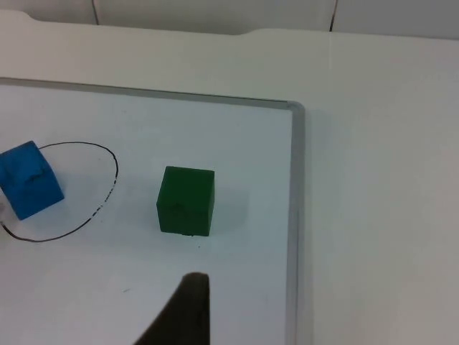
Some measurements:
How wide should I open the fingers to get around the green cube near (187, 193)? 0.053m.
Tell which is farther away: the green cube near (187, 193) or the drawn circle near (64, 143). The drawn circle.
